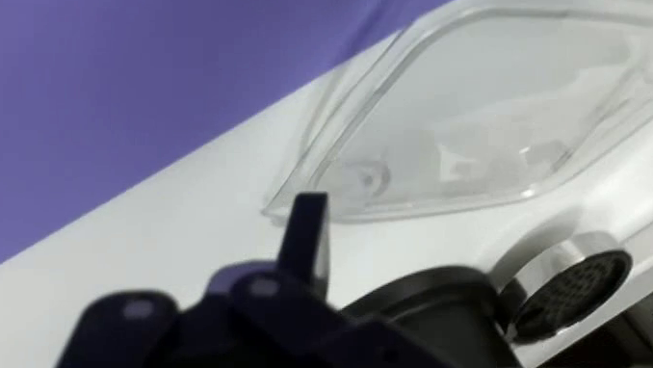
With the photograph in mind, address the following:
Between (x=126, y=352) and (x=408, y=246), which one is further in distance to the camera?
(x=408, y=246)

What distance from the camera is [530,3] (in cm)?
27.4

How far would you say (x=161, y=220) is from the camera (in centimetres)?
27.7

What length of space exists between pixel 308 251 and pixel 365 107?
0.510 ft

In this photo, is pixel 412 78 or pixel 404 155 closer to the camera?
pixel 412 78

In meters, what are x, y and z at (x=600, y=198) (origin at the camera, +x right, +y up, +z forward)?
(0.172, -0.010, 0.430)

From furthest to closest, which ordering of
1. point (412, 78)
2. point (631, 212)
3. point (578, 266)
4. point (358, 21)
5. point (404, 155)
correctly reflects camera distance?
point (631, 212), point (578, 266), point (404, 155), point (412, 78), point (358, 21)

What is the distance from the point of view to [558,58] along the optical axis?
0.308 meters

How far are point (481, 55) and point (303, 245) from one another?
17.9 centimetres

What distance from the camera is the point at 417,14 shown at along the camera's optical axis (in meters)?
0.253

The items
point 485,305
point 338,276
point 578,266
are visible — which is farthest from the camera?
point 485,305

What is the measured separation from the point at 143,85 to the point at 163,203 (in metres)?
0.058

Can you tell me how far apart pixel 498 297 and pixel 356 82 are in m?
0.208

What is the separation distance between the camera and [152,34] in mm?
215

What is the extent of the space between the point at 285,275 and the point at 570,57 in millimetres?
236

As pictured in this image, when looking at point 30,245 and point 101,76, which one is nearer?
point 101,76

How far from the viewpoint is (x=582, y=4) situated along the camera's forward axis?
28.9cm

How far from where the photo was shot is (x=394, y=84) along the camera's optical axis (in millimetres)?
276

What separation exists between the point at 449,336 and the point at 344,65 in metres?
0.199

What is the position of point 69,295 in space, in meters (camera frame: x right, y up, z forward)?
(-0.098, -0.042, 0.287)

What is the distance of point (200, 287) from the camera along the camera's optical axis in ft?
1.049

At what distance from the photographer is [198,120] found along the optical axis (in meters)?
0.248

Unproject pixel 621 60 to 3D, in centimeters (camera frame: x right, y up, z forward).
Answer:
(14.4, 6.0, 33.0)
